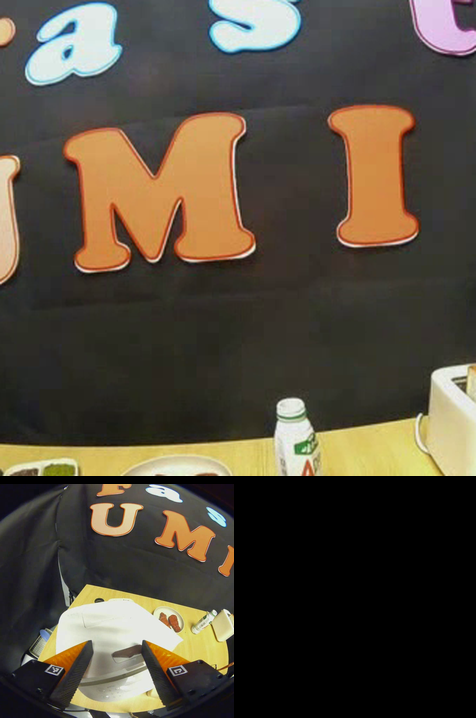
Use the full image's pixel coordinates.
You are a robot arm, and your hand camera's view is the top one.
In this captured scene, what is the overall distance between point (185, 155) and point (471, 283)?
63.6cm

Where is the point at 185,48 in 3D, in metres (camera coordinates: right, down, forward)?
(-0.123, -0.451, 0.866)

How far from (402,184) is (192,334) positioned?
0.531 meters

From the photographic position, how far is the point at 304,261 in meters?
0.847

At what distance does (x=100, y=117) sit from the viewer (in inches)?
34.82

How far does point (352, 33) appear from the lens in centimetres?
83.5

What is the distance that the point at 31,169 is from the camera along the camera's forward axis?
2.968 feet

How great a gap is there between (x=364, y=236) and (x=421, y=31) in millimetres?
538

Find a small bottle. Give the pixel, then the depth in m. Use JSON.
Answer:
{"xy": [294, 455], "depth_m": 0.516}

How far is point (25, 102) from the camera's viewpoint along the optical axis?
35.49 inches

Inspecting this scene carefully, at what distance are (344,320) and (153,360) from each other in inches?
15.83

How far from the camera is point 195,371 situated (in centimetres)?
87.9

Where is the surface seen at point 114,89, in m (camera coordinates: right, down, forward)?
(-0.268, -0.358, 0.881)

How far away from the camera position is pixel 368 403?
833 mm

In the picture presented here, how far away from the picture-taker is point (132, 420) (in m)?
0.904
